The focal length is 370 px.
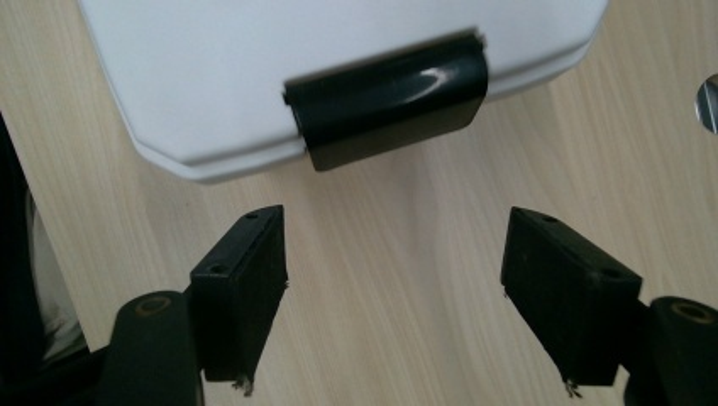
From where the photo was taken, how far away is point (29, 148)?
0.25 meters

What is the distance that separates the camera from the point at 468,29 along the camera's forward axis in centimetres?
12.5

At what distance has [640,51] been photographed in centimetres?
28.9

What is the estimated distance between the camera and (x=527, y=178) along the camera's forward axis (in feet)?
0.93

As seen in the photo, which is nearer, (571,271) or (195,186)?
(571,271)

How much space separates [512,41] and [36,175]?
300 mm

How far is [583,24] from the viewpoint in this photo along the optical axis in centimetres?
12.9

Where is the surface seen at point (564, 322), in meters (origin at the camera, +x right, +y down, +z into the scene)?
(0.043, 0.024, 0.075)

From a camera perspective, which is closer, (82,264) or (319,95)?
(319,95)

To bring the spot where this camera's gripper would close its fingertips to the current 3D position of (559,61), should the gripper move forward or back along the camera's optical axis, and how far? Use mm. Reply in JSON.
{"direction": "forward", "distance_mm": 22}

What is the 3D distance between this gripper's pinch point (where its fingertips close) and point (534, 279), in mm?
43

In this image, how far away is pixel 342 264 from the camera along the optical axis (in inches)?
10.71

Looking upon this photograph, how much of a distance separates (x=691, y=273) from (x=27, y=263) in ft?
1.85

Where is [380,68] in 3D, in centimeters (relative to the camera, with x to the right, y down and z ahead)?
(0.8, -4.5, 12.2)

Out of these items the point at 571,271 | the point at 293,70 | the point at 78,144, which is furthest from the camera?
the point at 78,144

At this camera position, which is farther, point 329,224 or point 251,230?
point 329,224

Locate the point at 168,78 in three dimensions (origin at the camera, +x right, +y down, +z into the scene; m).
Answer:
(-0.060, -0.040, 0.116)

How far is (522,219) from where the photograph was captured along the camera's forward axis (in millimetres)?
92

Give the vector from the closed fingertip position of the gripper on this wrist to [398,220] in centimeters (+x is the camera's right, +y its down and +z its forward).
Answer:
(2.2, 0.4, 16.2)

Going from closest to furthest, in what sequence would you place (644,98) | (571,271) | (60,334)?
1. (571,271)
2. (644,98)
3. (60,334)

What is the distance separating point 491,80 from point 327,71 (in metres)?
0.06

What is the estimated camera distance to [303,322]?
0.27 m

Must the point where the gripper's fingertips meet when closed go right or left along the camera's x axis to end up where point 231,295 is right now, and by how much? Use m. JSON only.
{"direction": "left", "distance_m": 0.032}

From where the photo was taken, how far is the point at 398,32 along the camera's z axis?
0.402ft

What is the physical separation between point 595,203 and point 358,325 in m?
0.21

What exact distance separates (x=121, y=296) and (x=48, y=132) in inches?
4.80

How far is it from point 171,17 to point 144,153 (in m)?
0.04
